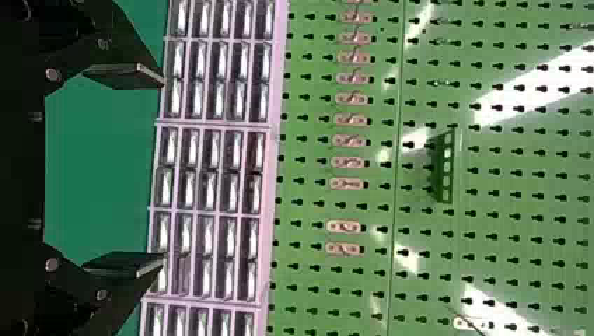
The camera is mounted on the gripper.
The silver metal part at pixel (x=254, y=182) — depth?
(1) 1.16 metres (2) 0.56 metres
(2)

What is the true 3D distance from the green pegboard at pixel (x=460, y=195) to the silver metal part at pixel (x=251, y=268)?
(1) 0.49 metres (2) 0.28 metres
(1)

